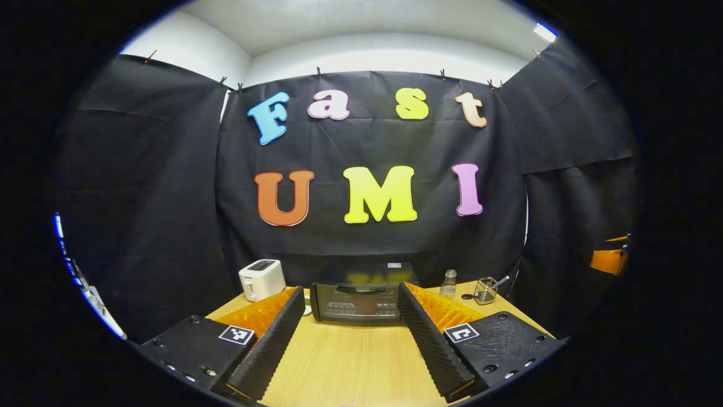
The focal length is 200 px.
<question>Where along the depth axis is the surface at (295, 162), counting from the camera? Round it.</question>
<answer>36 in.</answer>
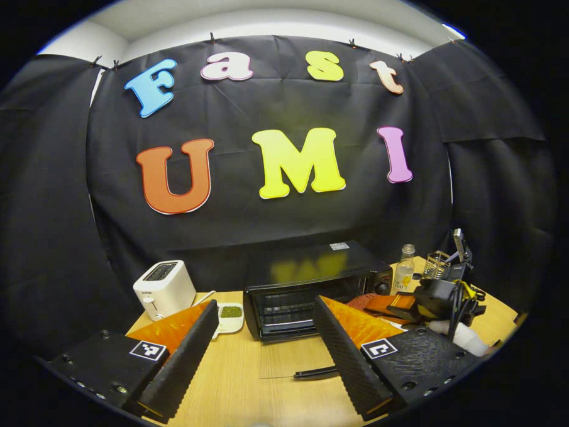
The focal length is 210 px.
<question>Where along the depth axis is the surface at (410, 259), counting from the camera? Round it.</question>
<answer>19 in.</answer>
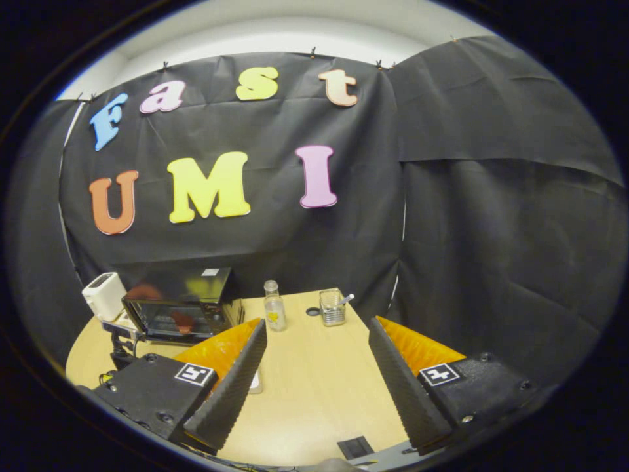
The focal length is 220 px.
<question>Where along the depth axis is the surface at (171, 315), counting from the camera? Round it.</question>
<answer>20 in.</answer>
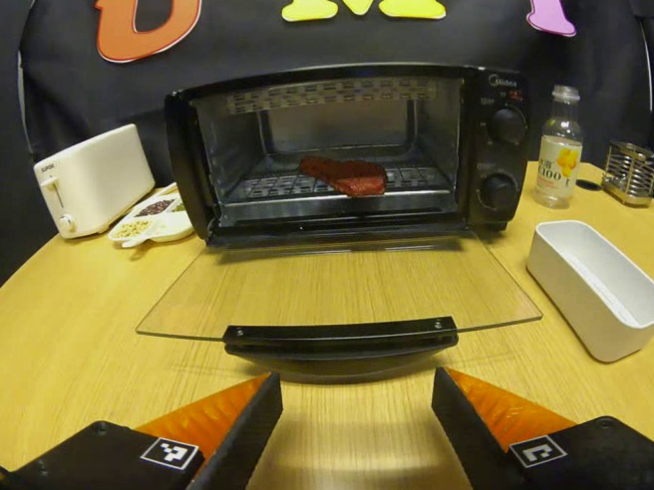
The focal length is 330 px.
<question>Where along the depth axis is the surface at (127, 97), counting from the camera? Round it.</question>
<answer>20 in.</answer>
